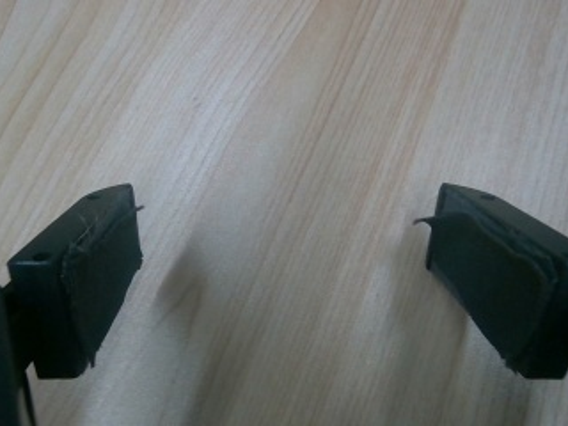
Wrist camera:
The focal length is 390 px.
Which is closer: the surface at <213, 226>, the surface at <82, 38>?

the surface at <213, 226>

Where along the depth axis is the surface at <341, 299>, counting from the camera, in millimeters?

104 millimetres

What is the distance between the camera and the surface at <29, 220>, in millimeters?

117 millimetres

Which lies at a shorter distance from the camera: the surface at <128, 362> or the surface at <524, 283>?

the surface at <524, 283>

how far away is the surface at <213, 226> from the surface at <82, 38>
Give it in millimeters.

95 millimetres

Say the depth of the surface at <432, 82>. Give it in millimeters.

124 millimetres

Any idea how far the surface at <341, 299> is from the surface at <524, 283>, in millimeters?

46 millimetres

